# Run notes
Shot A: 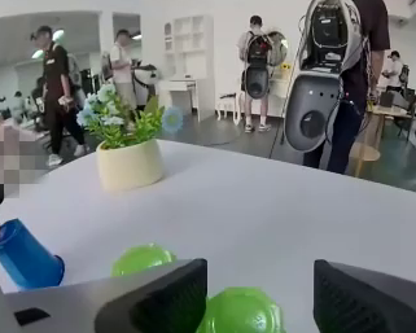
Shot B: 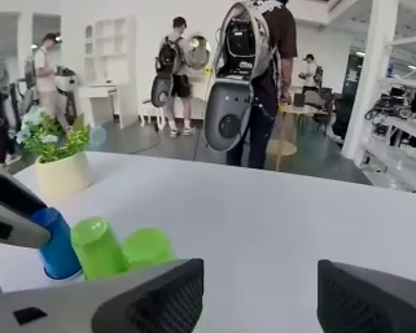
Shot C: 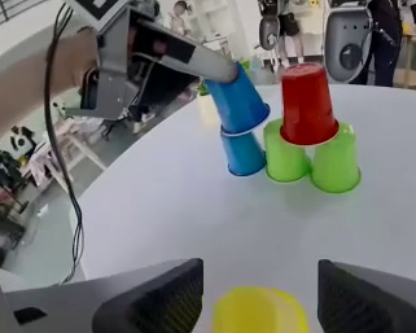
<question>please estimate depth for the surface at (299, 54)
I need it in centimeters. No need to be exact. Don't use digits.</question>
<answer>two hundred forty-seven centimetres</answer>
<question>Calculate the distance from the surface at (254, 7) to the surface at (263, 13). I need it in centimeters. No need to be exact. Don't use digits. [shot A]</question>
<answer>twenty centimetres</answer>
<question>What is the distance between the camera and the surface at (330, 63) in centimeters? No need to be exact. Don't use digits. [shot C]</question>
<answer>ninety-eight centimetres</answer>
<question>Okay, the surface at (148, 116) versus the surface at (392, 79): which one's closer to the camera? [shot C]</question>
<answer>the surface at (392, 79)</answer>
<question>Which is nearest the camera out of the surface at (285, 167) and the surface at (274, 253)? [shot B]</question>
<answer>the surface at (274, 253)</answer>
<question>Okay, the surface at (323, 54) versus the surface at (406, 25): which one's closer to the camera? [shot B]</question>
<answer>the surface at (406, 25)</answer>
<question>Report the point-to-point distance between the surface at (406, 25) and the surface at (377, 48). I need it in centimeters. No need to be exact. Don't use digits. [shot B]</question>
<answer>two hundred nineteen centimetres</answer>
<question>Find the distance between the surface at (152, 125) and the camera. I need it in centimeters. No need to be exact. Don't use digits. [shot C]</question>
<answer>three hundred twenty centimetres</answer>
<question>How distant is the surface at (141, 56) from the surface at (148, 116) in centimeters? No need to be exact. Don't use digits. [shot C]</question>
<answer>three hundred forty-eight centimetres</answer>
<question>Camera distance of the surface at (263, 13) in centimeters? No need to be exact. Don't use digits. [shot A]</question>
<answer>two hundred sixty-six centimetres</answer>
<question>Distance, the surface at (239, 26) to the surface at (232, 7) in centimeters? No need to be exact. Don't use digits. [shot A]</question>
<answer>thirty-eight centimetres</answer>
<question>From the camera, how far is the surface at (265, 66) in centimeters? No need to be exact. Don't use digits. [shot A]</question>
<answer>two hundred fifty-eight centimetres</answer>
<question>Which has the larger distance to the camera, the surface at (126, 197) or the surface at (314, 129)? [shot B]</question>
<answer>the surface at (314, 129)</answer>
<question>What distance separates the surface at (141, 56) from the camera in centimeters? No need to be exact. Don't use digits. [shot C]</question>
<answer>seventeen centimetres</answer>
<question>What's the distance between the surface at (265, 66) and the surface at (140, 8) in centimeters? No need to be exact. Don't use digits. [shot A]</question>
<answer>three hundred thirty centimetres</answer>
